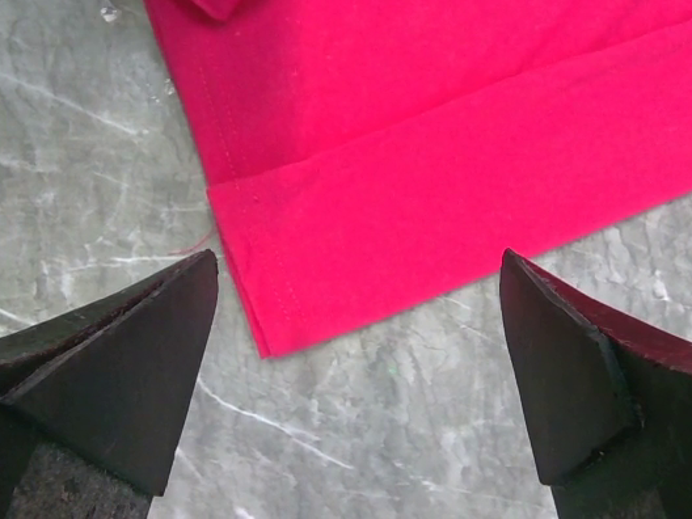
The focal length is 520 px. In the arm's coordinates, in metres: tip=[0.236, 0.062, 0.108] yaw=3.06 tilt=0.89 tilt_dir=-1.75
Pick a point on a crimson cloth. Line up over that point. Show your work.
Crimson cloth: pixel (429, 80)
Where the gripper would land: (340, 242)
Error right in the image ≈ 0.045 m
Error up in the image ≈ 0.079 m
Image right, in the arm's axes = (cos(yaw), sin(yaw)) = (cos(3.06), sin(3.06)) = (-0.997, 0.082)
Image up, in the arm's axes = (-sin(yaw), cos(yaw)) = (-0.082, -0.997)
Move = error right * image right + error up * image up = 0.045 * (-0.997, 0.082) + 0.079 * (-0.082, -0.997) = (-0.051, -0.075) m
New position = tip + move = (0.236, 0.062) + (-0.051, -0.075) = (0.185, -0.013) m
Length of the move = sqrt((-0.051)^2 + (-0.075)^2) = 0.091 m
Lined up to begin with (within 0.02 m)? 0.091 >= 0.02, so no
